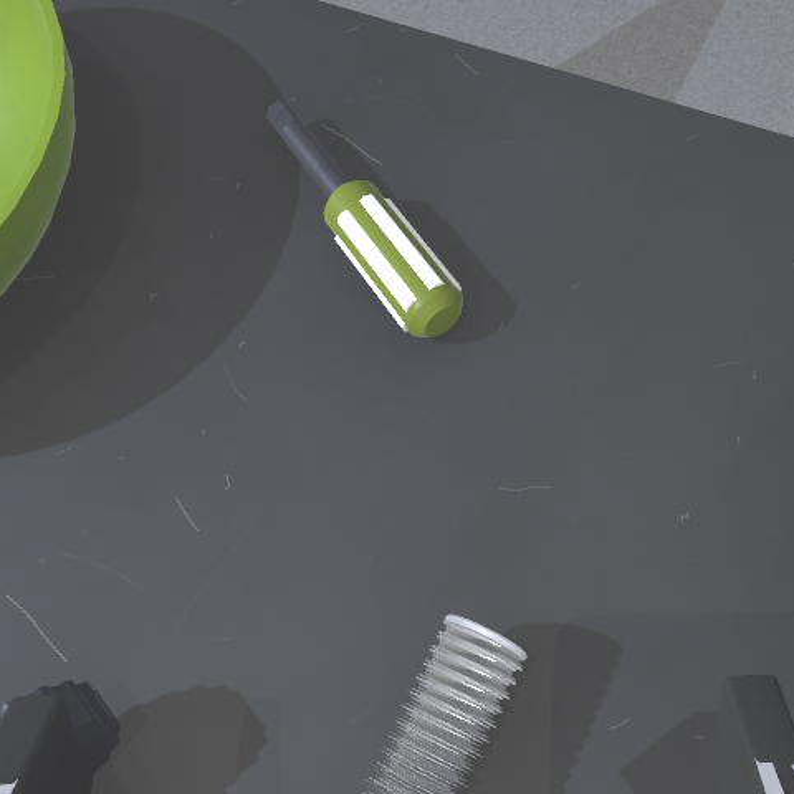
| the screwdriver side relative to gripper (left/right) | Left |
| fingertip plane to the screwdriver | 14cm |
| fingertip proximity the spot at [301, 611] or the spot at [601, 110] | The spot at [301, 611] |
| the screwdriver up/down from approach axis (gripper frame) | 2cm up |
